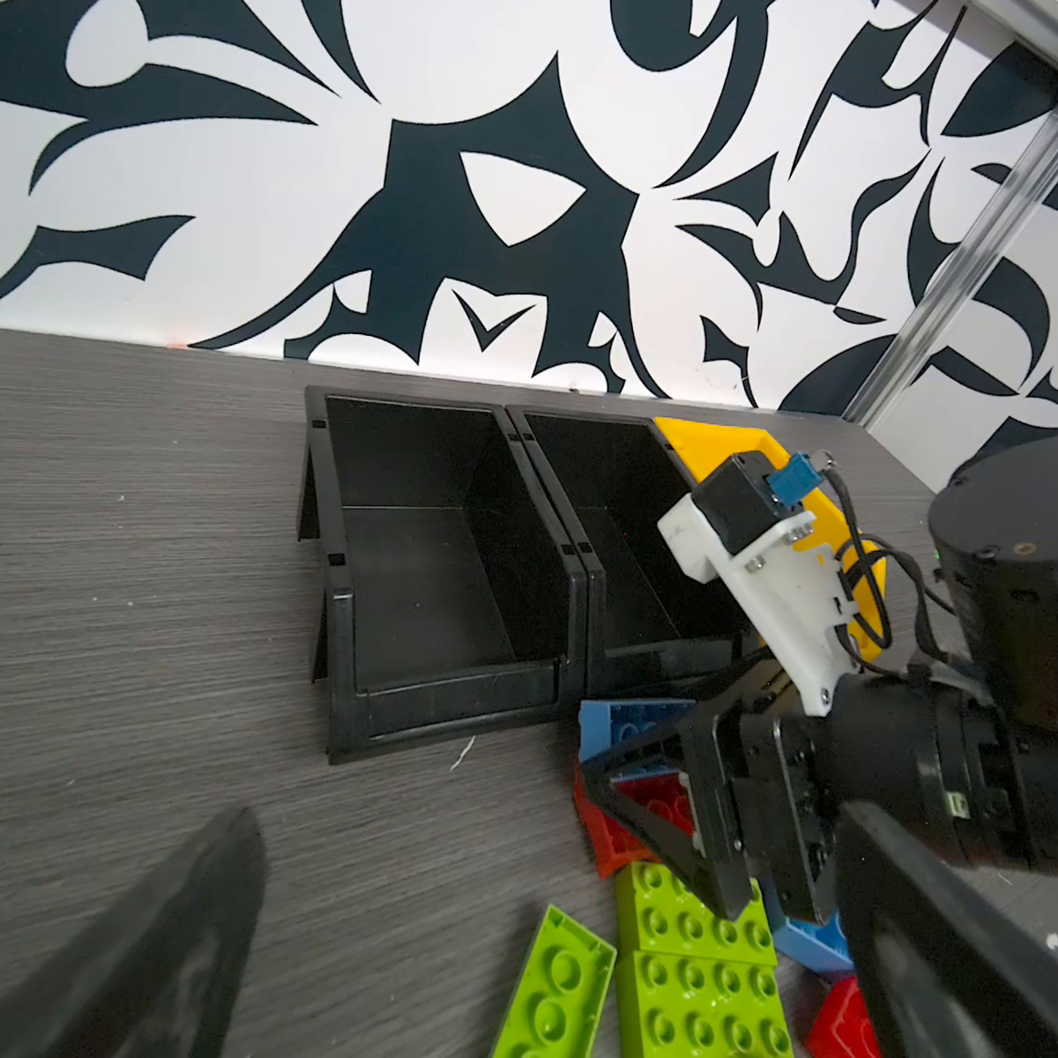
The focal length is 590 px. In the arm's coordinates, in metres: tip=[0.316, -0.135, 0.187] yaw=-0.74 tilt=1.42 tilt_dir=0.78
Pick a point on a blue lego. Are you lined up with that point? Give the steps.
Blue lego: pixel (611, 721)
Spot straight below the gripper: below the picture
Offset right in the picture: about 0.087 m
Offset up in the picture: about 0.138 m
Picture right, in the arm's axes = (cos(yaw), sin(yaw)) = (cos(-0.74), sin(-0.74)) = (0.738, -0.674)
Picture up, in the arm's axes = (-sin(yaw), cos(yaw)) = (0.674, 0.738)
Move = offset right * picture right + offset up * picture up = 0.087 * (0.738, -0.674) + 0.138 * (0.674, 0.738) = (0.157, 0.043) m
Goal = tip + move = (0.316, -0.135) + (0.157, 0.043) = (0.473, -0.092) m
Distance to move = sqrt(0.157^2 + 0.043^2) = 0.163 m
Lined up (within 0.02 m)? 0.163 >= 0.02, so no
